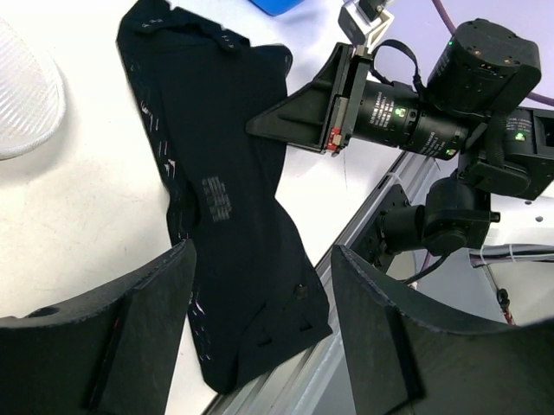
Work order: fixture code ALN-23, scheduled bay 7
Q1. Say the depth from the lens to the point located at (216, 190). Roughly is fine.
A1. Depth: 32 cm.

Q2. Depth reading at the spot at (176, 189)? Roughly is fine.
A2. Close to 30 cm.

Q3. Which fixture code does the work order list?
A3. ALN-23

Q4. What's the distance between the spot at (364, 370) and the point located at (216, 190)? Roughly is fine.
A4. Roughly 25 cm.

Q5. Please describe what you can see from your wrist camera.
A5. A piece of black fabric is spread out on a white table, and a black robot arm reaches in from the right with its gripper at the cloth. A white rounded object sits at the left edge, and a bit of something blue shows at the top. The dark fingers of my own gripper are at the bottom of the view.

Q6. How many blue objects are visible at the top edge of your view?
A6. There is one blue object at the top edge.

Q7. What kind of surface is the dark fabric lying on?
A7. It is lying on a white tabletop with a metal frame along its edge.

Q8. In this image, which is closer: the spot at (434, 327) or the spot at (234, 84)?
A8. The spot at (434, 327) is closer.

